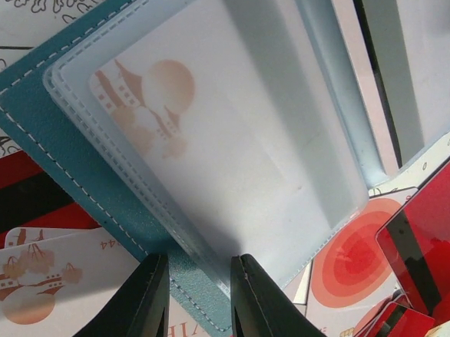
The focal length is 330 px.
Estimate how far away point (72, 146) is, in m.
0.075
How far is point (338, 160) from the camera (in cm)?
10.3
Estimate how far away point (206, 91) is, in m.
0.079
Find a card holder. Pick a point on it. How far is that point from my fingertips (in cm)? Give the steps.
Where the fingertips would meet: at (201, 272), depth ~ 9.5 cm
Card holder: at (194, 90), depth ~ 7.8 cm
Forward = object depth - fingertip depth = 7.8 - 9.5 = -1.7 cm
Right of the fingertips ~ -0.2 cm
Down from the fingertips ~ -4.9 cm
Total distance = sqrt(forward**2 + right**2 + down**2) = sqrt((-1.7)**2 + (-0.2)**2 + (-4.9)**2) = 5.2 cm
